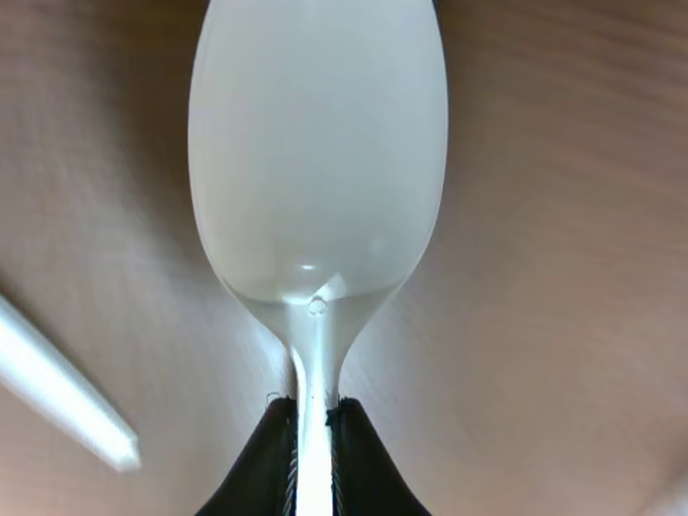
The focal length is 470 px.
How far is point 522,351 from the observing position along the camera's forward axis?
12.3 cm

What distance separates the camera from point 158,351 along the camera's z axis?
0.110 meters

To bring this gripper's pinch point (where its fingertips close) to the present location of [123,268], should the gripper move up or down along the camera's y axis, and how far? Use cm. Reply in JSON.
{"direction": "up", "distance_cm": 3.2}

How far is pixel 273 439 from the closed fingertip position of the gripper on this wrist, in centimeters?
2.3

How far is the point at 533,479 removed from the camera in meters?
0.156

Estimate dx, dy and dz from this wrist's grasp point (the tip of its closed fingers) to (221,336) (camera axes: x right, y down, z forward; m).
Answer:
(-0.021, -0.015, 0.014)

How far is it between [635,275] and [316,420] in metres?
0.081

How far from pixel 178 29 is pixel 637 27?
0.251ft

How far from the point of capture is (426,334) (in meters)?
0.116

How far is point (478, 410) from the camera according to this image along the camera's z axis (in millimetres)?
134

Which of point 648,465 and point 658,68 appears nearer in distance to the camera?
point 658,68

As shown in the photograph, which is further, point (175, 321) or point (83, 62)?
point (175, 321)

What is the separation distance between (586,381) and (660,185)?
2.30 inches

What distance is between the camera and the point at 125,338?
0.107 meters

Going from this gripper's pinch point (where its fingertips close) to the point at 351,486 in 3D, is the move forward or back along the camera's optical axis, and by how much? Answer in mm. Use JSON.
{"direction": "back", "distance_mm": 34}

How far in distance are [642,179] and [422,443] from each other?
9.0 cm

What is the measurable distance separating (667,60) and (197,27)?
0.081 m

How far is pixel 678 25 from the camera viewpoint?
82 millimetres

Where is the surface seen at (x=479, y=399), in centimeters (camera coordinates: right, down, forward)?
(3.7, 3.9, 13.1)

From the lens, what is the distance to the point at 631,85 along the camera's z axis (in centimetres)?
8.7

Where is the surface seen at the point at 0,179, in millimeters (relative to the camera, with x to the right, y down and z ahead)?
(-65, -15, 83)

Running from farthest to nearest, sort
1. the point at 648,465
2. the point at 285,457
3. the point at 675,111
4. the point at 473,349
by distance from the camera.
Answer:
the point at 648,465 > the point at 473,349 > the point at 675,111 > the point at 285,457

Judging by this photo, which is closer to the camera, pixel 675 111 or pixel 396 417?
pixel 675 111

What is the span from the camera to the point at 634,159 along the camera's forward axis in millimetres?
95

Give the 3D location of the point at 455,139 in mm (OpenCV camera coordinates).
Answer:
(21, -22, 89)

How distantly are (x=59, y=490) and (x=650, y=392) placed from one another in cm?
17.8

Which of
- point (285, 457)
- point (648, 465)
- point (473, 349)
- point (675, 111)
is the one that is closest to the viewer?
point (285, 457)
